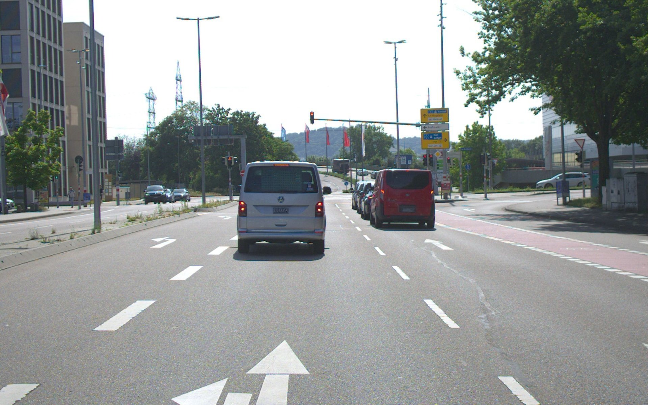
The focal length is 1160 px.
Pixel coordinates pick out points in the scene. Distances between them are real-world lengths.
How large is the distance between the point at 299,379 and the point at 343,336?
245 centimetres

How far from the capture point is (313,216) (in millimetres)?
23425

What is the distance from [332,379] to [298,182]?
14.7 m

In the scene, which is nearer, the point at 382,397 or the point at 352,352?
the point at 382,397

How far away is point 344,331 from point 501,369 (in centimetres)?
249

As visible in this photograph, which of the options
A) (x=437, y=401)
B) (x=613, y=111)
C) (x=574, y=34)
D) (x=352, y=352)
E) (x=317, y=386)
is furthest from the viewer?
(x=613, y=111)

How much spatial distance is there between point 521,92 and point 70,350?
1978 inches

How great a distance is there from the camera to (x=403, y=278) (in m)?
18.0

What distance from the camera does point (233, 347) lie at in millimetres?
10674

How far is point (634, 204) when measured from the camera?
4908 cm

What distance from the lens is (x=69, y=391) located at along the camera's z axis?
326 inches

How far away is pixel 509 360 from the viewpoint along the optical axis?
32.4ft

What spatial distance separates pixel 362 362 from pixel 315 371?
2.23 ft

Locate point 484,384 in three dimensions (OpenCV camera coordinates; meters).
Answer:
(1.22, 1.39, 8.71)

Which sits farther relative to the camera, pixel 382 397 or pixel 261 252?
pixel 261 252

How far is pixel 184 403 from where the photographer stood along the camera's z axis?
26.0 feet

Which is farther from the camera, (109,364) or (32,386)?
(109,364)

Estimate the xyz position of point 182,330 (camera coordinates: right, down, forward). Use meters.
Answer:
(-1.40, 1.32, 11.61)

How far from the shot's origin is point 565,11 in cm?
4325

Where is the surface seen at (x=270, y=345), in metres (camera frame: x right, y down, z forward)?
(-0.47, 1.35, 10.68)

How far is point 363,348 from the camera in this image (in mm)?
10482

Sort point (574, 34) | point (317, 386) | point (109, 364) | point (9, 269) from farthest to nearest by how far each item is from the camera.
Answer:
point (574, 34), point (9, 269), point (109, 364), point (317, 386)

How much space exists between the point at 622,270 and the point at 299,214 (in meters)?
6.64
